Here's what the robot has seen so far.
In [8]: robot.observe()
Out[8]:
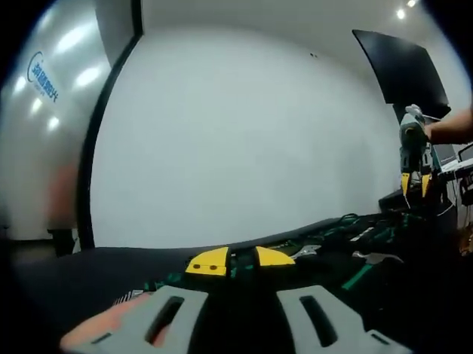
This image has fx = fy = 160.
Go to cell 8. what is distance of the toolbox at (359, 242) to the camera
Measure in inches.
8.8

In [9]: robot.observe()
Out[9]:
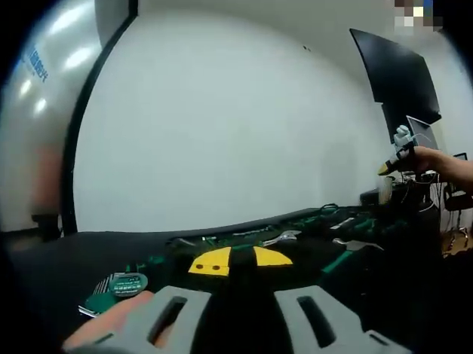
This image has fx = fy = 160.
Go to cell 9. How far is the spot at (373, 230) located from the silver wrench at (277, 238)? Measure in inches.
7.6

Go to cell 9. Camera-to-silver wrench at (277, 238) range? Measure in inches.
11.2

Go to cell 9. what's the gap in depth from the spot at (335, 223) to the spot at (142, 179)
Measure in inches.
9.5

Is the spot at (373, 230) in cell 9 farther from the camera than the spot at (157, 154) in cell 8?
no

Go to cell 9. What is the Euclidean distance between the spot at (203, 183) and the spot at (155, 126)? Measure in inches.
12.8

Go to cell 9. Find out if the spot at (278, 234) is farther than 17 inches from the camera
no

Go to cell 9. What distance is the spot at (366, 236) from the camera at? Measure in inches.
7.4

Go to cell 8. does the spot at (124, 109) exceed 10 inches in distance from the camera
yes

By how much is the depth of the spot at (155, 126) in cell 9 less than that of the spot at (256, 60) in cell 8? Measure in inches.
12.7

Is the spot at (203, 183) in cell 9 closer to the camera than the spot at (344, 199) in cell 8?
yes

